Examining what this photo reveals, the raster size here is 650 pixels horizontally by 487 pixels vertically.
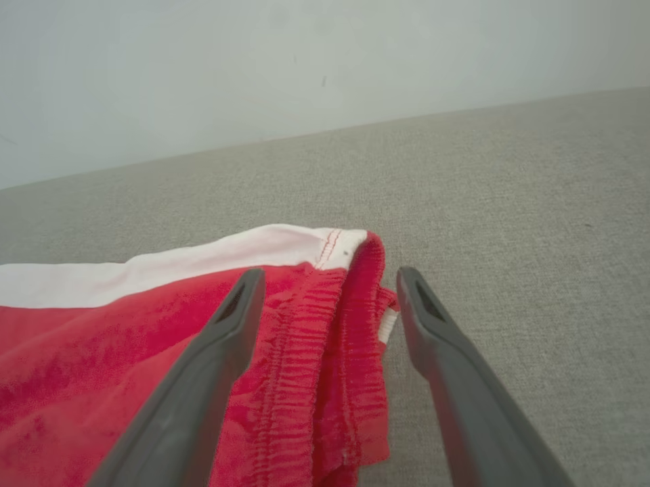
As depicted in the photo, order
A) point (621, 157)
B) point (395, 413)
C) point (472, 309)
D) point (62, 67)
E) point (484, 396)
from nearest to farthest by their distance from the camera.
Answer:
1. point (484, 396)
2. point (395, 413)
3. point (472, 309)
4. point (621, 157)
5. point (62, 67)

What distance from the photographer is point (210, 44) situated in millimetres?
426

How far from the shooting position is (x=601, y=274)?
155 millimetres

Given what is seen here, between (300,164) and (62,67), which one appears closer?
(300,164)

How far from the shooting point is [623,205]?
0.592 ft

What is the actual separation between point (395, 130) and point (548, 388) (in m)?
0.240

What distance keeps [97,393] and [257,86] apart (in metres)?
0.422

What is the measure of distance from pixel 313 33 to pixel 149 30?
20.9cm

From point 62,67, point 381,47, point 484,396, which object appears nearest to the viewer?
point 484,396

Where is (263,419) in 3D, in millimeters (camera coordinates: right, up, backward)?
(-19, -55, -103)

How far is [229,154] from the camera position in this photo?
1.088 feet

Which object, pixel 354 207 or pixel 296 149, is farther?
pixel 296 149

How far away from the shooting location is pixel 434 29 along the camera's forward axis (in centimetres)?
38.8

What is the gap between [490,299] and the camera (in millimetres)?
158

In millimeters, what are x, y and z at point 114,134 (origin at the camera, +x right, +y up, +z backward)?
(-330, 171, -529)

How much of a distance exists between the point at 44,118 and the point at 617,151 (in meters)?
0.720

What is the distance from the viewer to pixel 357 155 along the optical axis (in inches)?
10.82

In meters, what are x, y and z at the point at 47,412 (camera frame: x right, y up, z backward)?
(-0.118, -0.072, -0.141)

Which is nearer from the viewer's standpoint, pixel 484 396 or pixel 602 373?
pixel 484 396

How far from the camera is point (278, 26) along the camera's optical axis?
1.327ft

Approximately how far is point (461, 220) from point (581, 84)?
1.264 ft

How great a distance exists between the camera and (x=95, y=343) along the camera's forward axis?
0.156 m

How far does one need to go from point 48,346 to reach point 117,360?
0.034 metres
